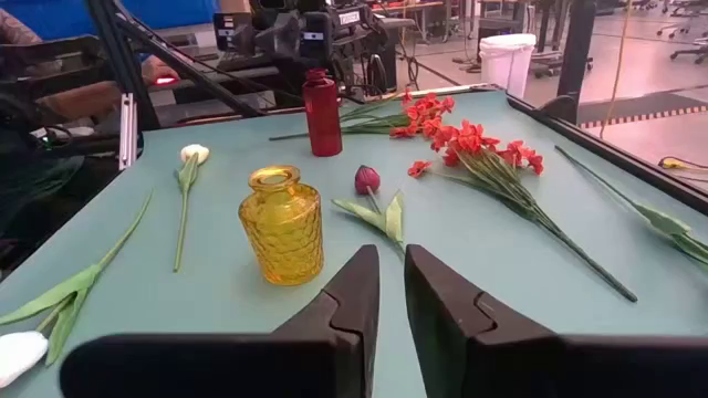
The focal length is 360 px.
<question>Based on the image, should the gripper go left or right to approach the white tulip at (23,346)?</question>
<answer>left</answer>
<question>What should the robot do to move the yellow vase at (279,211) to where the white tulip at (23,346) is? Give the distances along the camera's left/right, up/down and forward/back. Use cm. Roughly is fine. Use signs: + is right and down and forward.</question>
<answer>-18, +10, -4</answer>
